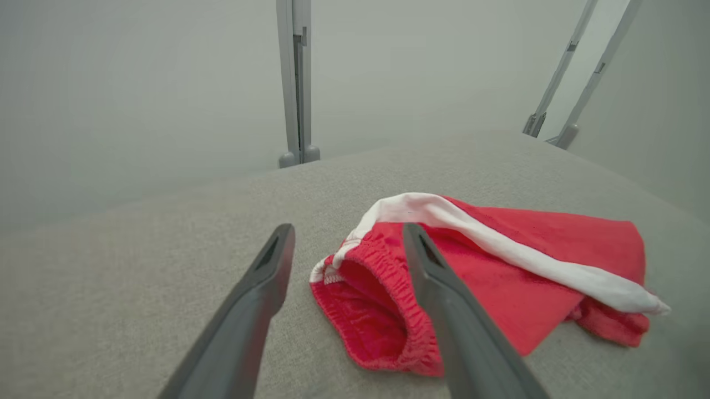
The garment at (498, 272) is how far from the camera? -> about 21.2 cm
Identify whichever of the surface at (138, 111) and the surface at (244, 358) lies farther from the camera. -> the surface at (138, 111)
What's the 3D distance the surface at (244, 358) to the garment at (498, 272)? -> about 20.6 cm
the depth at the surface at (635, 161)? -> about 81.7 cm
